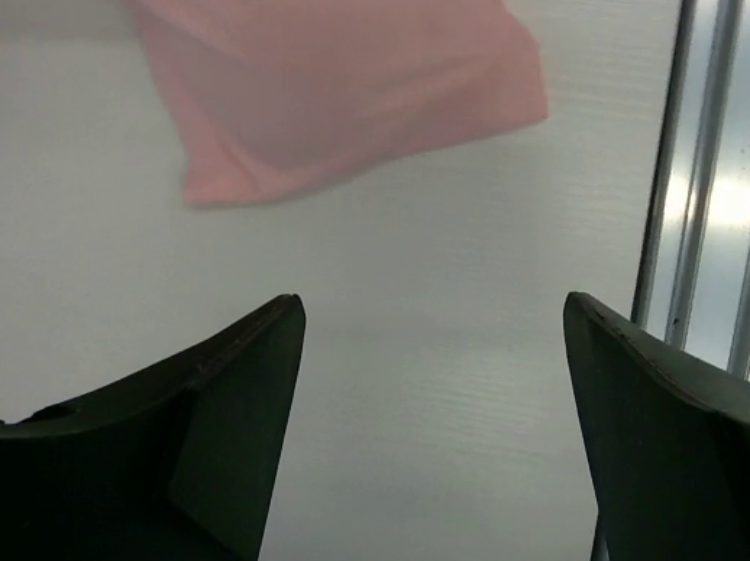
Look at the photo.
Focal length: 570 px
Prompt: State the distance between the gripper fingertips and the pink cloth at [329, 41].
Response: 14.0 cm

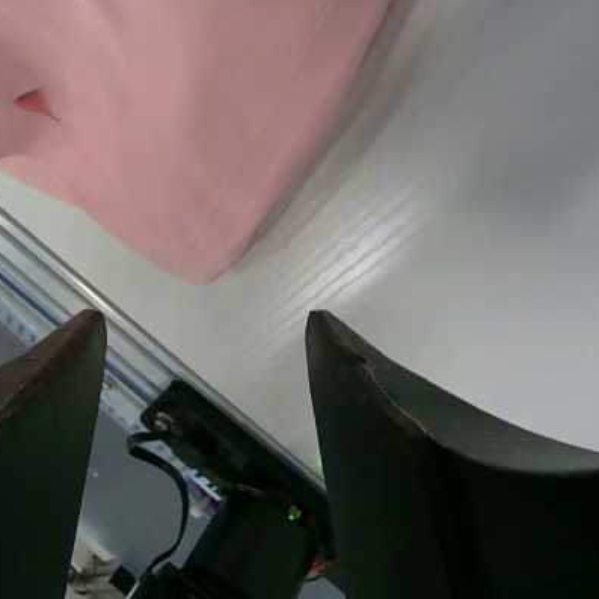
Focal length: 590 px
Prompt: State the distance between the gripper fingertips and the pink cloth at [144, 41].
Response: 7.8 cm

